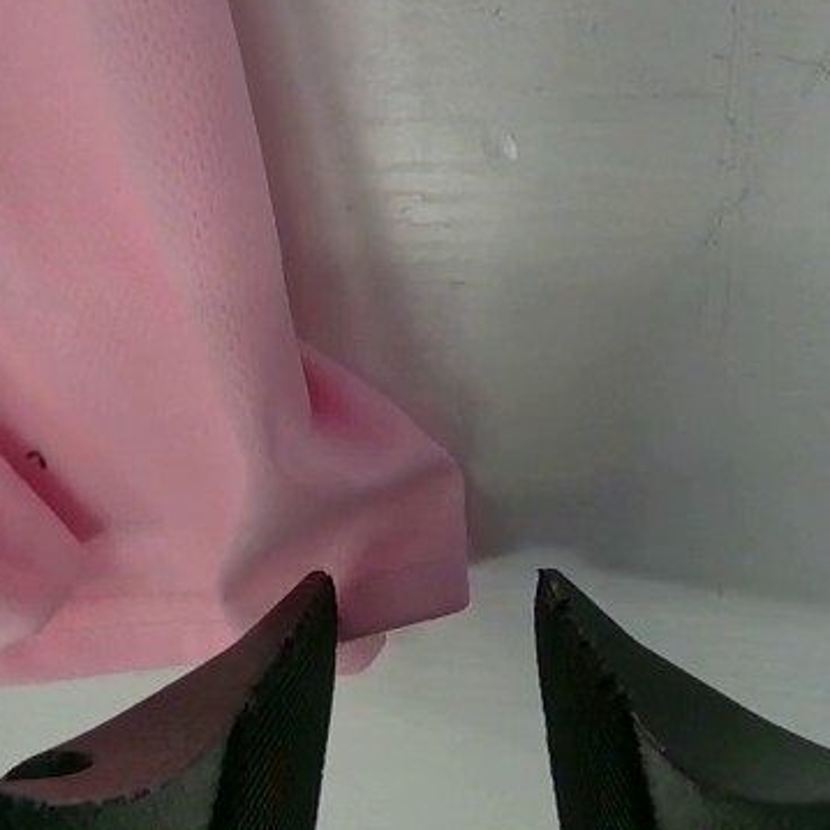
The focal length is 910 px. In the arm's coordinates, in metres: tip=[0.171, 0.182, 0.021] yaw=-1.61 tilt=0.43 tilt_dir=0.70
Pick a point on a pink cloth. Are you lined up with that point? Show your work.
Pink cloth: pixel (8, 401)
Where the gripper would land: (453, 545)
Offset right in the picture ~ -0.085 m
Offset up in the picture ~ 0.017 m
Picture right, in the arm's axes = (cos(yaw), sin(yaw)) = (cos(-1.61), sin(-1.61)) = (-0.039, -0.999)
Picture up, in the arm's axes = (-sin(yaw), cos(yaw)) = (0.999, -0.039)
Move = offset right * picture right + offset up * picture up = -0.085 * (-0.039, -0.999) + 0.017 * (0.999, -0.039) = (0.020, 0.084) m
New position = tip + move = (0.171, 0.182) + (0.020, 0.084) = (0.191, 0.266) m
Length of the move = sqrt(0.020**2 + 0.084**2) = 0.086 m
Lined up (within 0.02 m)? 0.086 >= 0.02, so no
